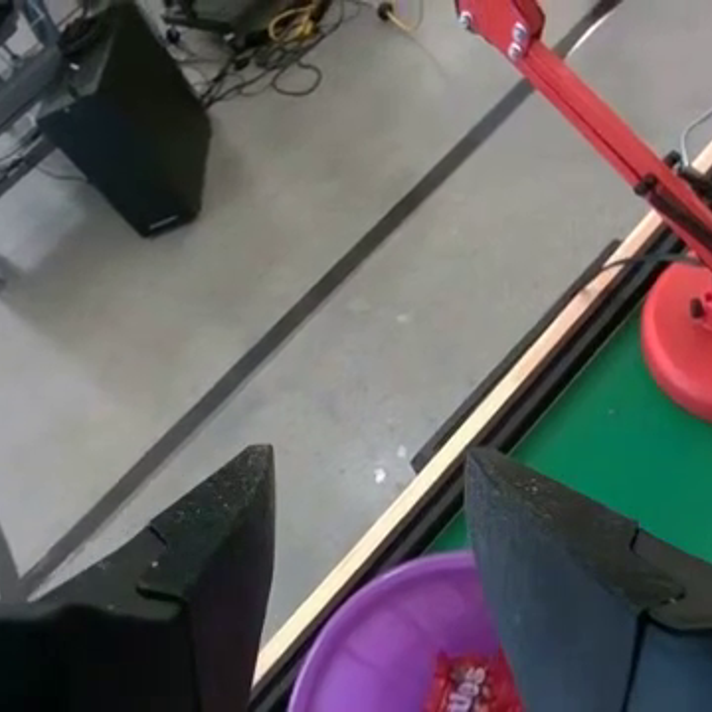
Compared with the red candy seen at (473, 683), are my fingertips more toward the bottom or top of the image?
Top
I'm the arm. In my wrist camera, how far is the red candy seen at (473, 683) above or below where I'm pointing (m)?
0.226 meters down
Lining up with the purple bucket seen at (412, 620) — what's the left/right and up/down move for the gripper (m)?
0.038 meters to the right; 0.173 meters down
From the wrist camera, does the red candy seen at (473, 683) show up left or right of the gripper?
Right
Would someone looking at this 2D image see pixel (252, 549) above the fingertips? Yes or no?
No
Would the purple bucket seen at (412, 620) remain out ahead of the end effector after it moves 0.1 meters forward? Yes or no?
Yes
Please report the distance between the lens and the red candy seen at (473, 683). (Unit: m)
0.345 meters
